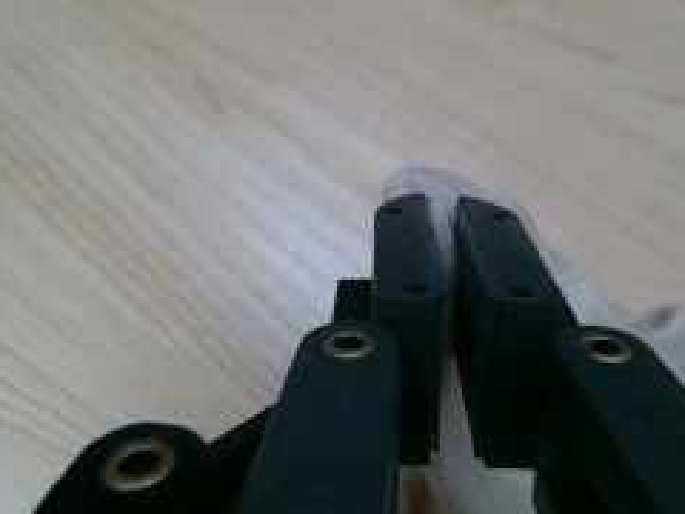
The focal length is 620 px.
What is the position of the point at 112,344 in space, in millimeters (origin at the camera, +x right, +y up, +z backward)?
(-56, -21, -159)

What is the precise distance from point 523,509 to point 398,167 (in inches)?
4.19

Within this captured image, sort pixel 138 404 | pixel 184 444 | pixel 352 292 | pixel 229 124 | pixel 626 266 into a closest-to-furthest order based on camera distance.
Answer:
pixel 184 444 < pixel 352 292 < pixel 138 404 < pixel 626 266 < pixel 229 124

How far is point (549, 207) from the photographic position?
0.185 metres

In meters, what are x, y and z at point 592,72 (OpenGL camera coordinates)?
(0.091, 0.067, -0.216)

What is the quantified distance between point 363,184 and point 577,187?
67 mm

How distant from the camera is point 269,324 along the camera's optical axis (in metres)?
0.163

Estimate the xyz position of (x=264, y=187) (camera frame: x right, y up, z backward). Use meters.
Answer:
(-0.023, 0.021, -0.185)

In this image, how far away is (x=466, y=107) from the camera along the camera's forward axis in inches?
8.07

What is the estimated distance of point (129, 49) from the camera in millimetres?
213

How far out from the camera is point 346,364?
0.071m

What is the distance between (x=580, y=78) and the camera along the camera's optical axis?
21.4cm

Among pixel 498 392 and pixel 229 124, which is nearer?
pixel 498 392

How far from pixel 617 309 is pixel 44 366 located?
0.149 metres

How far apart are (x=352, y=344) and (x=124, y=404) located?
0.312ft

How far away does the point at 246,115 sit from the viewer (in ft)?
0.655

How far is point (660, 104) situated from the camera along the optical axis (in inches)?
8.25

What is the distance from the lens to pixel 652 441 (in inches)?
2.21

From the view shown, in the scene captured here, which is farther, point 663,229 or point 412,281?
point 663,229

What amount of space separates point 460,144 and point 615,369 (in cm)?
13.9

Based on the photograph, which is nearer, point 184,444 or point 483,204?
point 184,444

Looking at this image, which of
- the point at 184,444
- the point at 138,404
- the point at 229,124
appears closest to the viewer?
the point at 184,444
